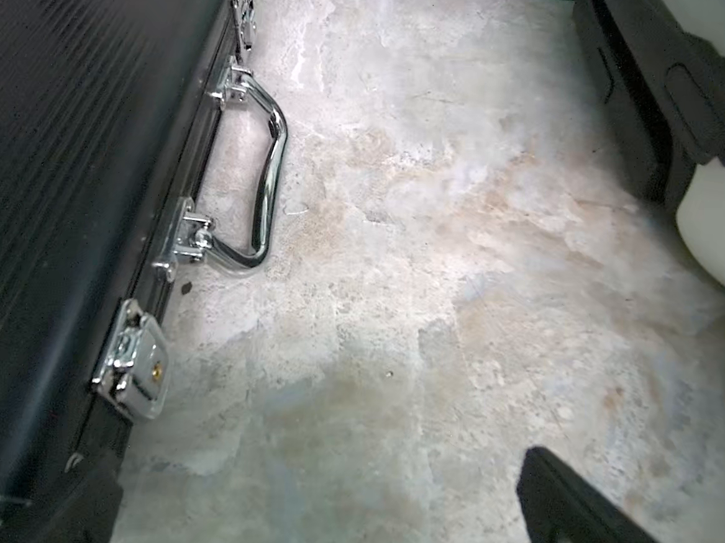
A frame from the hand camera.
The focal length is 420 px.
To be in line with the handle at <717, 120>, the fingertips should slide 6 inches right.
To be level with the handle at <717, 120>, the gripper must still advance 4 inches.
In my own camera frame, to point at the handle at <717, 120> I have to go up.
